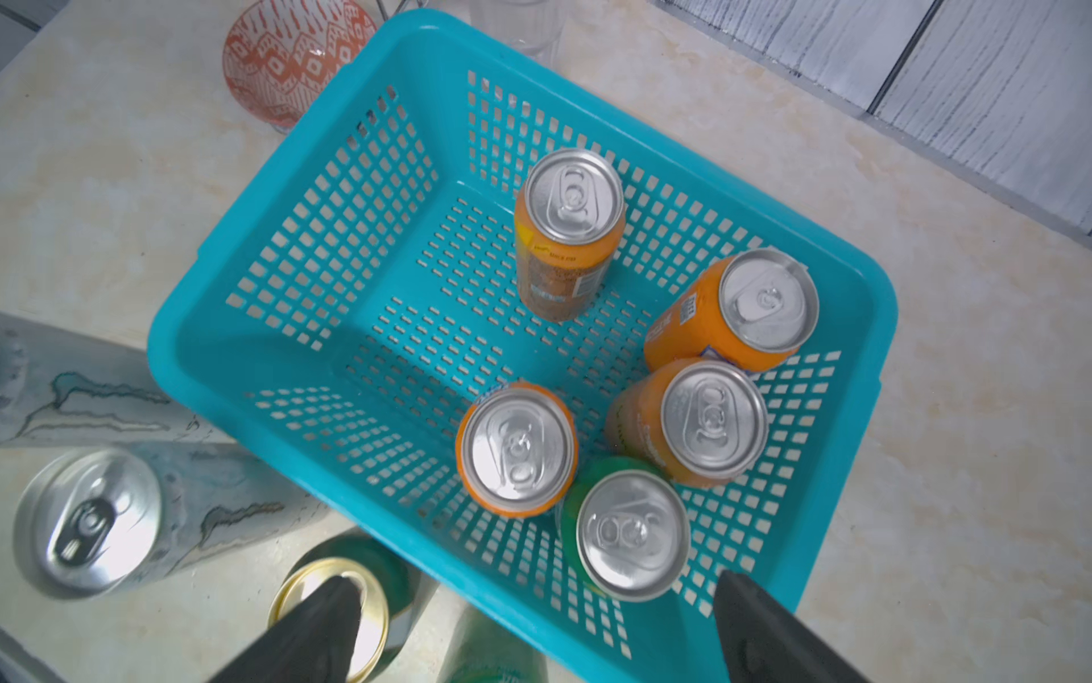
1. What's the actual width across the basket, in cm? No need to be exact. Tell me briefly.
Something like 36 cm.
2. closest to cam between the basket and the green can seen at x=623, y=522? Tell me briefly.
The green can.
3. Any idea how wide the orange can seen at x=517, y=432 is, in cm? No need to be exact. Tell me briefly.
I'd say 6 cm.
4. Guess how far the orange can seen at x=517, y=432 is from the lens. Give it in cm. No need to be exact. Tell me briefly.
Roughly 19 cm from the viewpoint.
